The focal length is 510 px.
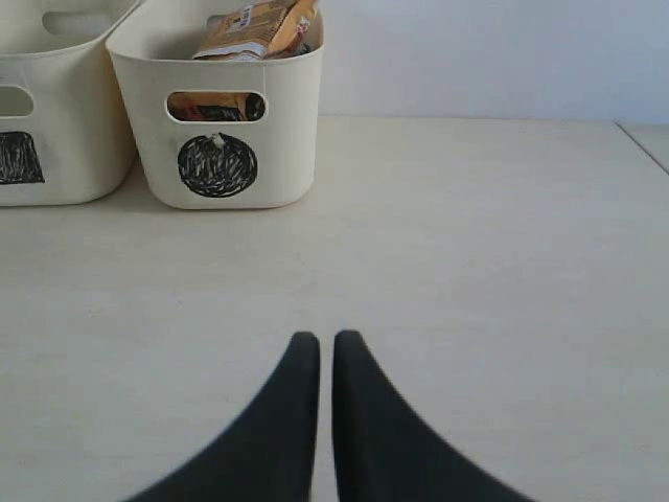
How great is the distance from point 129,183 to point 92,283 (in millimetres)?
154

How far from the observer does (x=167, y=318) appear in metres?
0.371

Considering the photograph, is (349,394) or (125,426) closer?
(349,394)

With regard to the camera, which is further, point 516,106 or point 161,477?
point 516,106

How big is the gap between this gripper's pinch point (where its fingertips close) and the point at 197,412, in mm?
219

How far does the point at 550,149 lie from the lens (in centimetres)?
61.0

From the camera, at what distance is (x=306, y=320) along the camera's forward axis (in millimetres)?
372

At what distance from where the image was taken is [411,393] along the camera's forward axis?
1.058ft

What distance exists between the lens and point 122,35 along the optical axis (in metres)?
0.454

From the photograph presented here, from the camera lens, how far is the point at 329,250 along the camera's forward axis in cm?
44.0

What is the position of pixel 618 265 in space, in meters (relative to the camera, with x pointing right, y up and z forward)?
(0.238, -0.029, 0.433)

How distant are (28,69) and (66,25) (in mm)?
261

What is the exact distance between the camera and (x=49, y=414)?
0.305 m

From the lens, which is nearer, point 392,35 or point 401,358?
point 401,358

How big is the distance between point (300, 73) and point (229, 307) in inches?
7.46

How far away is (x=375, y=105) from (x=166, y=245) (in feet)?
1.131

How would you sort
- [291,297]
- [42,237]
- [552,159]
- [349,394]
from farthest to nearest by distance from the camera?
1. [552,159]
2. [42,237]
3. [291,297]
4. [349,394]

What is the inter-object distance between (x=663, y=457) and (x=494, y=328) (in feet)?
0.393

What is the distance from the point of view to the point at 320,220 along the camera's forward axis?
18.83 inches

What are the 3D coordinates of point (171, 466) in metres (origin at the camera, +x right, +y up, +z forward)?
(-0.087, -0.128, 0.281)

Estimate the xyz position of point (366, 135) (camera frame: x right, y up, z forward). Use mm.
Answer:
(41, 116, 630)

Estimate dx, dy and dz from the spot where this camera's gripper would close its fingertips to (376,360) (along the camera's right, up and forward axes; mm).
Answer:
(30, -54, 222)

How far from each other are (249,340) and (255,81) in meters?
0.194

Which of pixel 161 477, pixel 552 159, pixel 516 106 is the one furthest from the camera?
pixel 516 106

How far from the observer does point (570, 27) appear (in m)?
0.601

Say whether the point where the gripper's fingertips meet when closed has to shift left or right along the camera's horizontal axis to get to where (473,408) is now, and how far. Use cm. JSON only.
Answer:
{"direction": "right", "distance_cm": 8.6}

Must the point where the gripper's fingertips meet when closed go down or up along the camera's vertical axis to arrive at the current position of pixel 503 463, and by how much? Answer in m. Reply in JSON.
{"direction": "down", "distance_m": 0.097}
